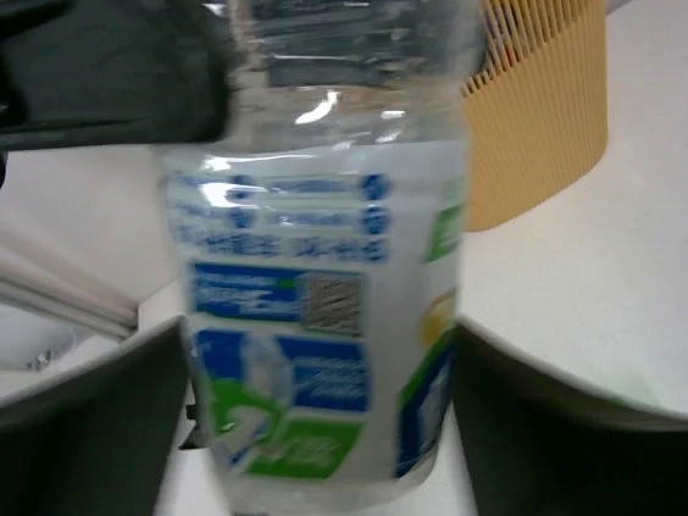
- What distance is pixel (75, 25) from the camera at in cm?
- 7.8 cm
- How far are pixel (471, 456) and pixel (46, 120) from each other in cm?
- 11.2 cm
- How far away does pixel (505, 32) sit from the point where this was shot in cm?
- 32.3 cm
